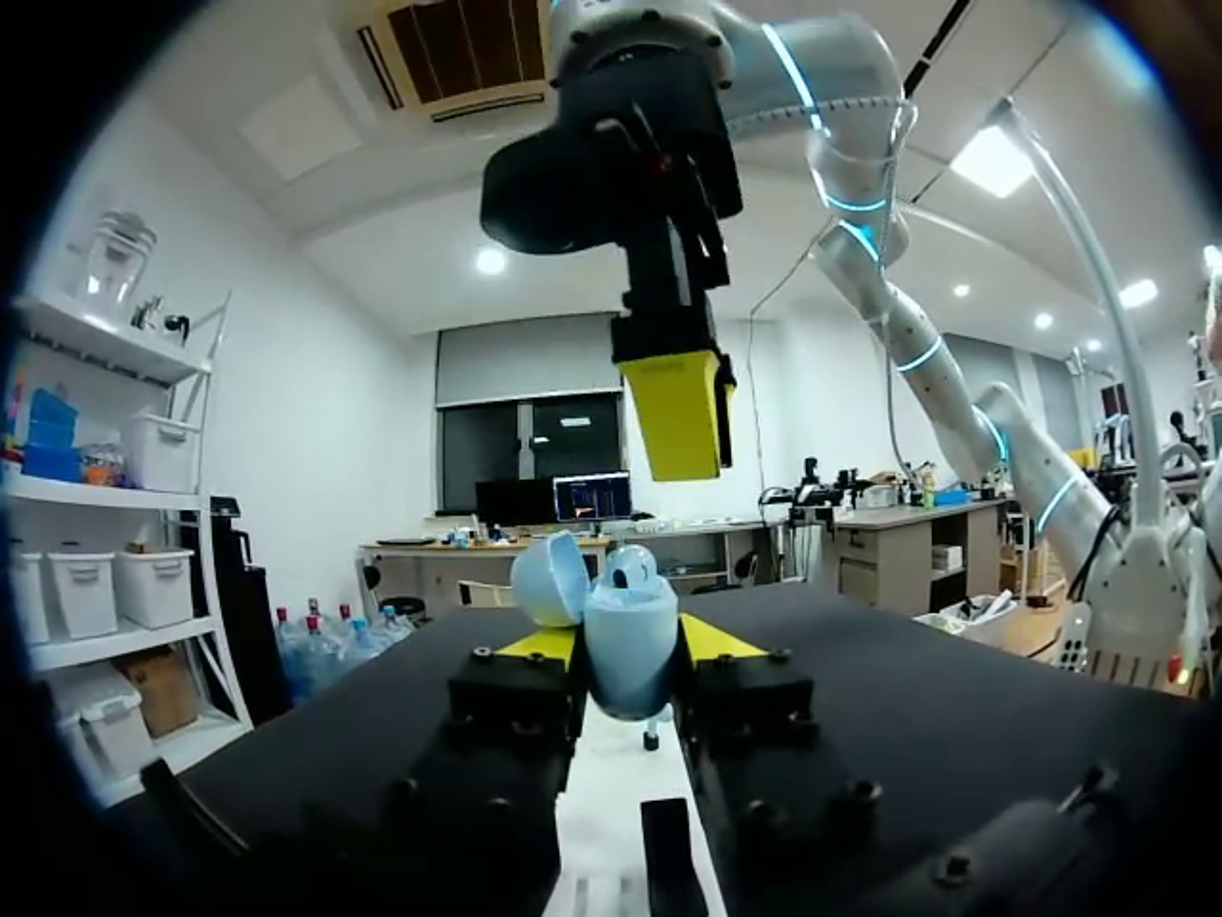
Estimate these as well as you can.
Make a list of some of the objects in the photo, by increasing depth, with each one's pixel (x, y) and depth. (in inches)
plastic water bottle: [319, 654], 45.0 in
plastic water bottle: [361, 646], 49.1 in
plastic water bottle: [394, 629], 57.7 in
grey desk: [881, 558], 60.0 in
computer monitor: [527, 501], 107.2 in
computer monitor: [596, 497], 107.6 in

